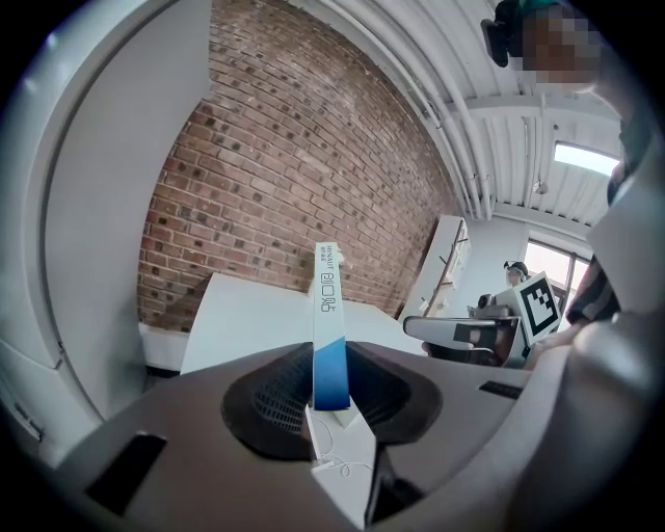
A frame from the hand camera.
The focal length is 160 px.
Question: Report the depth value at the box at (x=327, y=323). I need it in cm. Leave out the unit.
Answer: 10.5

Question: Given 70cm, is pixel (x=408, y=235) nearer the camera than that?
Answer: no

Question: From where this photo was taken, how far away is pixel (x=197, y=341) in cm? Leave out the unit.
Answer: 28.1

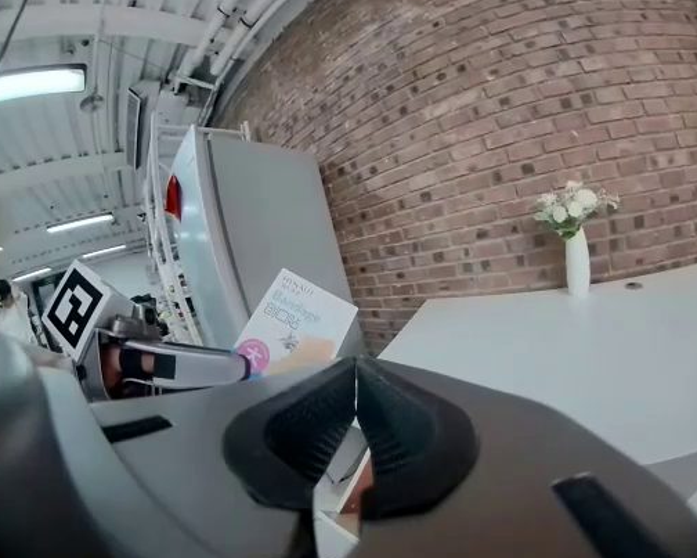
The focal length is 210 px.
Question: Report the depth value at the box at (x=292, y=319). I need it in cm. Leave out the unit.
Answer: 20.2

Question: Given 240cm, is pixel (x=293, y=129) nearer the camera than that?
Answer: yes

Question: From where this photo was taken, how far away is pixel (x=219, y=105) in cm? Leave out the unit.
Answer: 137.8

